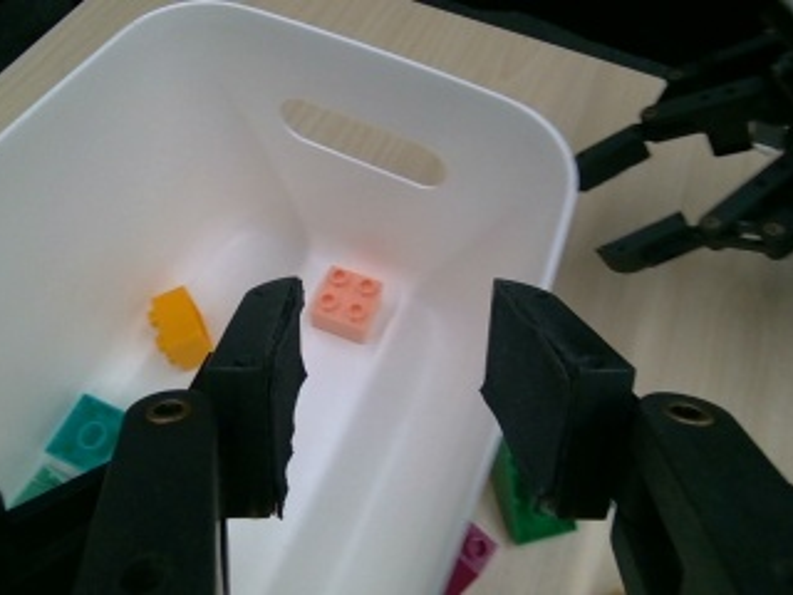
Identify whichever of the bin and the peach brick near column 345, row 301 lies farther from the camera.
The peach brick
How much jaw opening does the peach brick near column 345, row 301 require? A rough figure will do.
About 0.03 meters
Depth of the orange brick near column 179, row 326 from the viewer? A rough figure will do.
About 0.27 meters
